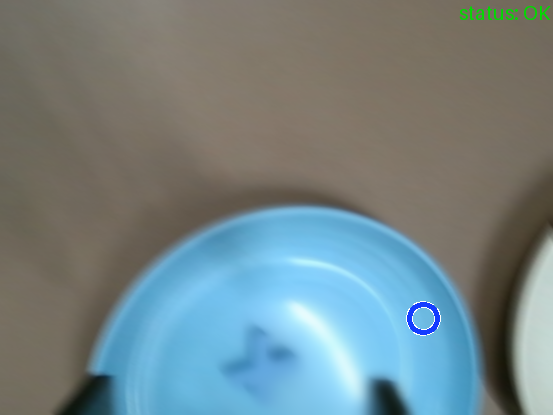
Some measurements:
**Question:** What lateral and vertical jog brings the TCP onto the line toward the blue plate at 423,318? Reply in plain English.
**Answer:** Jog 9.1 cm right and 0.7 cm up.

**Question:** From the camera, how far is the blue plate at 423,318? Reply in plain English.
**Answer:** About 24.5 cm.

